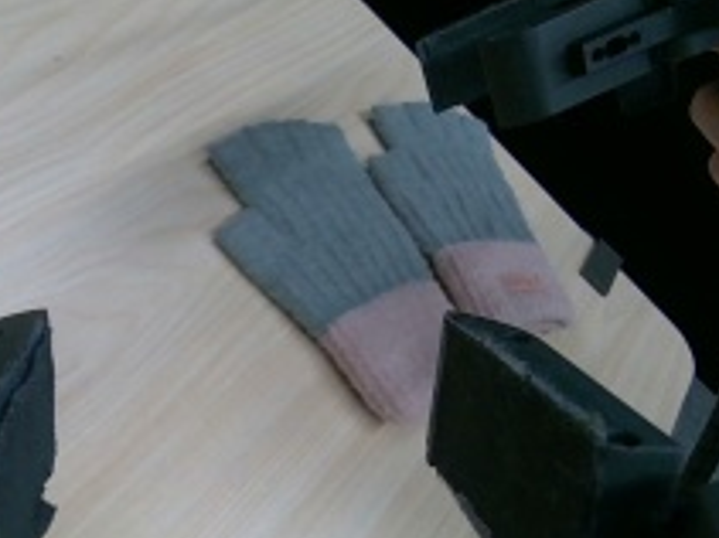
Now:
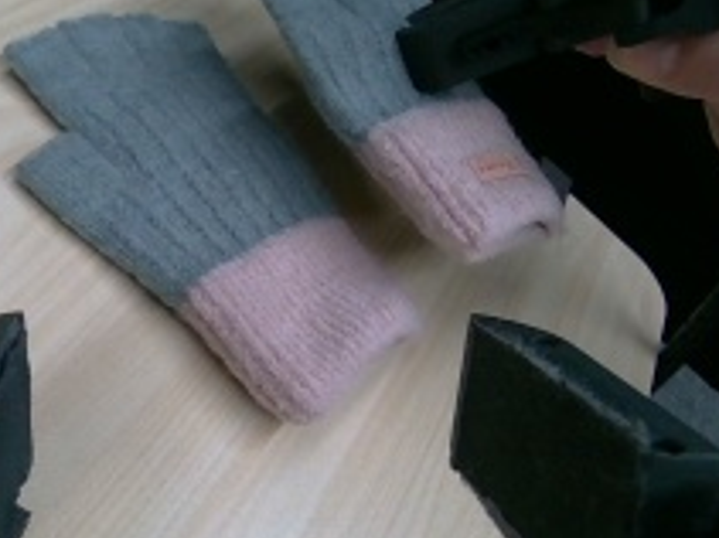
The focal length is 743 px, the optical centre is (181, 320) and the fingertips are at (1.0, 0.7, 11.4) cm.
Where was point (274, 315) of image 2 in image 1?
[386, 348]
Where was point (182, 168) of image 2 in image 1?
[325, 238]
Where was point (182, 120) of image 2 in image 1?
[325, 203]
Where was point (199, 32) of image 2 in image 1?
[337, 132]
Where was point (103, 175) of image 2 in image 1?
[273, 240]
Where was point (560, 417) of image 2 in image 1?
[525, 411]
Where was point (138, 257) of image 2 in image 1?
[294, 300]
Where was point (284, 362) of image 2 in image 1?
[391, 381]
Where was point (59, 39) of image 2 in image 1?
[243, 138]
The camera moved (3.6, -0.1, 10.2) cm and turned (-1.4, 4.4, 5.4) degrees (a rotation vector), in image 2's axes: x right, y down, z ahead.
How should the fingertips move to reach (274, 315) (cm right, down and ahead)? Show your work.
In image 1: (386, 348)
Lens distortion: small
Corrected for the turn = (386, 348) rotated by (1.4, -4.4, -5.4) degrees = (327, 313)
Parallax in x = 327 - 274 = 53 px
Pixels from centre = 327 - 181 = 146 px
Depth = (focal length · move right - pixels from centre · move ahead) / parallax = (743 · 3.6 - 146 · 10.2) / 53 = (2674.8 - 1489.2) / 53 = 1185.6 / 53 = 22.4 cm
Right of the camera = (x - centre x) · depth / focal length = (274 - 181) · 22.4 / 743 = 2.8 cm
Down from the camera = (y - centre y) · depth / focal length = (315 - 320) · 22.4 / 743 = -0.2 cm
From the fingertips = (right, down, depth) - fingertips = (2.8, -0.2, 22.4) - (1.0, 0.7, 11.4) = (1.8, -0.9, 11.0) cm
Between the fingers? no
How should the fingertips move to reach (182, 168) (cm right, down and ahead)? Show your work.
In image 1: (325, 238)
Lens distortion: small
Corrected for the turn = (325, 238) rotated by (1.4, -4.4, -5.4) degrees = (258, 210)
Parallax in x = 258 - 182 = 76 px
Pixels from centre = 258 - 181 = 77 px
Depth = (focal length · move right - pixels from centre · move ahead) / parallax = (743 · 3.6 - 77 · 10.2) / 76 = (2674.8 - 785.4) / 76 = 1889.4 / 76 = 24.9 cm
Right of the camera = (x - centre x) · depth / focal length = (182 - 181) · 24.9 / 743 = 0.0 cm
Down from the camera = (y - centre y) · depth / focal length = (168 - 320) · 24.9 / 743 = -5.1 cm
From the fingertips = (right, down, depth) - fingertips = (0.0, -5.1, 24.9) - (1.0, 0.7, 11.4) = (-1.0, -5.8, 13.5) cm
Between the fingers? no
